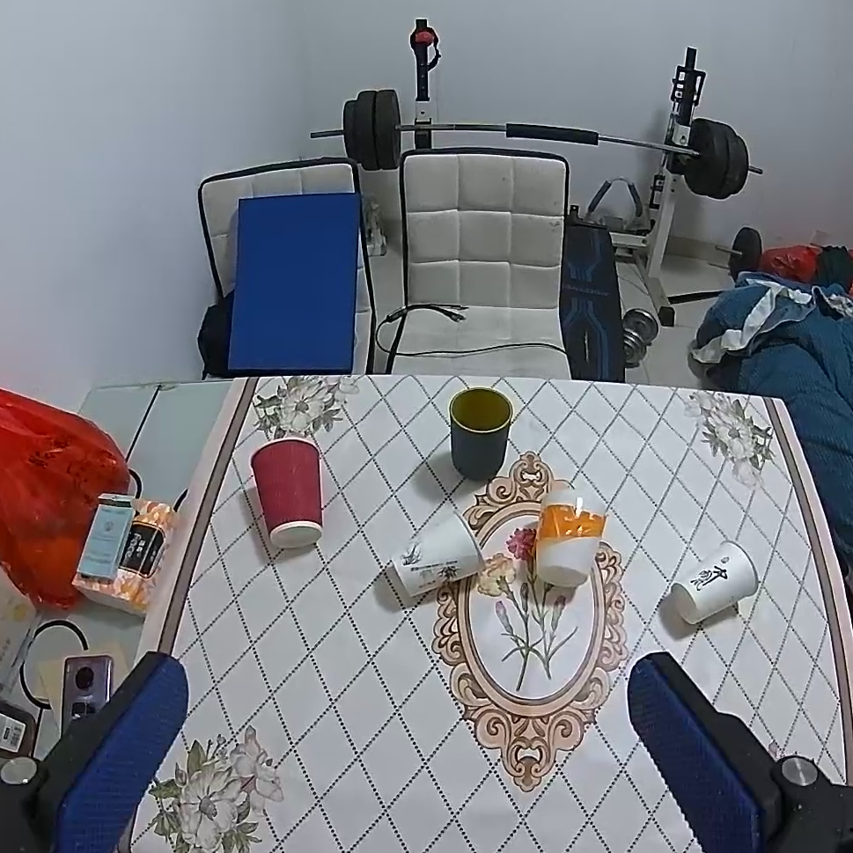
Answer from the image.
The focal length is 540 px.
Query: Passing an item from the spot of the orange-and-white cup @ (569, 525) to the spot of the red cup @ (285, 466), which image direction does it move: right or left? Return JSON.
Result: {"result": "left"}
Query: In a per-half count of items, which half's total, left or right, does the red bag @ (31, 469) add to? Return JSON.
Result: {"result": "left"}
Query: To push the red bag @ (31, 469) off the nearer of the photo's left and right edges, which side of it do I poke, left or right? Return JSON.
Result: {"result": "right"}
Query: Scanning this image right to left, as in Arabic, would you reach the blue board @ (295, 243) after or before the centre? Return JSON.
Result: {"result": "after"}
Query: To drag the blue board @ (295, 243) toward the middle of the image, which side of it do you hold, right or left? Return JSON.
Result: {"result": "right"}
